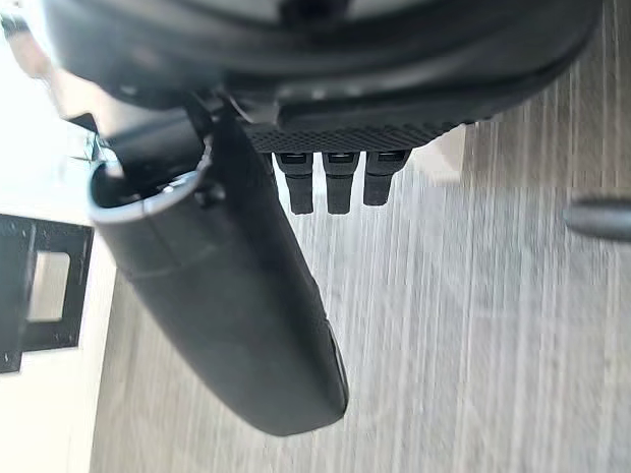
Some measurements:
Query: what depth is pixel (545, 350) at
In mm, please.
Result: 482
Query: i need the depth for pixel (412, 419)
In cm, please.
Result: 58.8
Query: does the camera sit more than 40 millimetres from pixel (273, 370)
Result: yes
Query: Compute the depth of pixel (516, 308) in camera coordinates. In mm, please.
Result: 512
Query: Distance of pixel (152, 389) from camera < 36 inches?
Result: no
